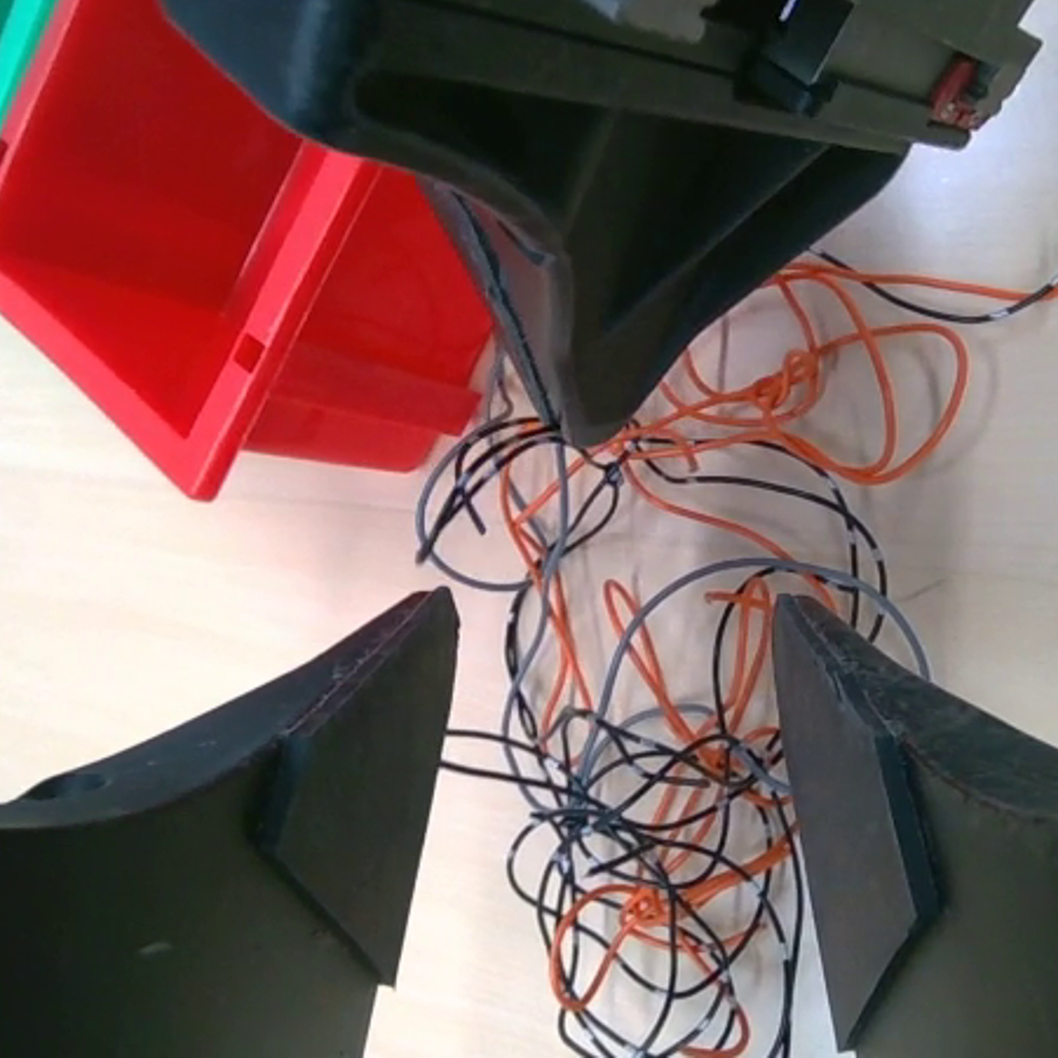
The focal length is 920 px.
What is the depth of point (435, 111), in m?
0.078
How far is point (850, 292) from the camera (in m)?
0.220
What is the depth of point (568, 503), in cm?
24.9
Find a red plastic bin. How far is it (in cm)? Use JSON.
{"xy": [148, 263], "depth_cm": 27.3}
